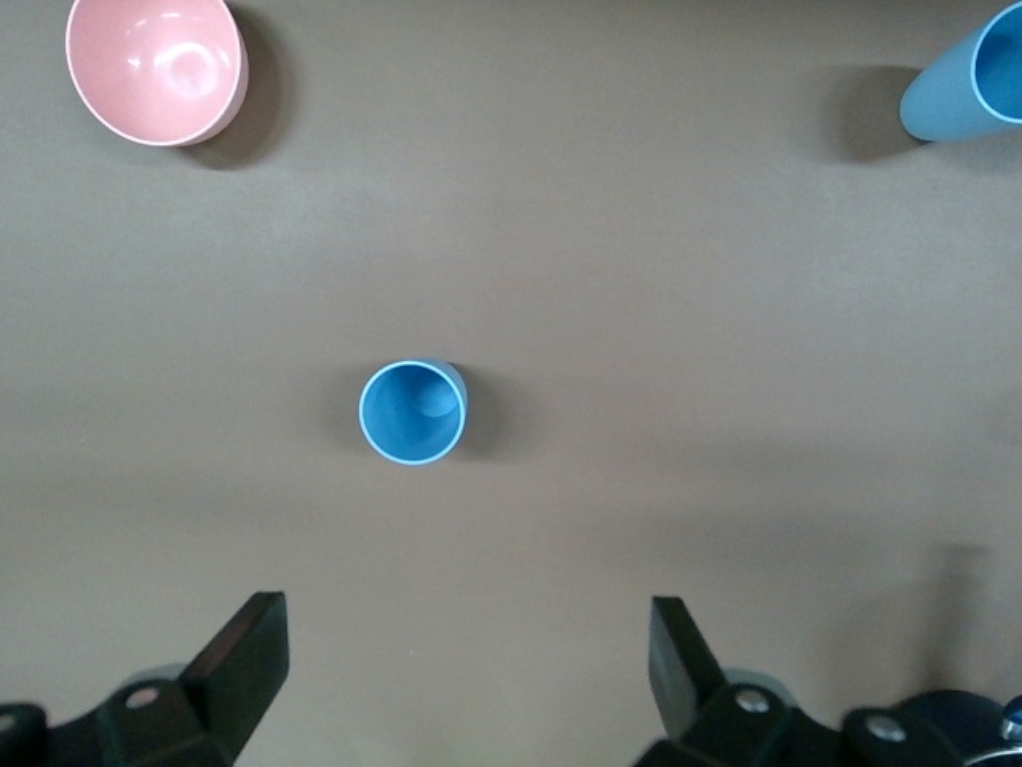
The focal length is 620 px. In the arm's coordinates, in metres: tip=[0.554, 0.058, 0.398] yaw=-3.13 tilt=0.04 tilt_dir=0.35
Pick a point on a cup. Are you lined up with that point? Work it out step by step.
Cup: at (412, 406)
Where the gripper would land: (514, 395)
Gap right in the picture ≈ -0.092 m
Gap up in the picture ≈ -0.010 m
Picture right, in the arm's axes = (cos(yaw), sin(yaw)) = (cos(-3.13), sin(-3.13)) = (-1.000, -0.012)
Picture up, in the arm's axes = (-sin(yaw), cos(yaw)) = (0.012, -1.000)
Move = gap right × picture right + gap up × picture up = -0.092 × (-1.000, -0.012) + (-0.010) × (0.012, -1.000) = (0.092, 0.011) m
New position = tip + move = (0.554, 0.058) + (0.092, 0.011) = (0.646, 0.069) m
Length of the move = √(0.092² + 0.011²) = 0.093 m
Lined up (within 0.02 m)? 0.093 ≥ 0.02, so no
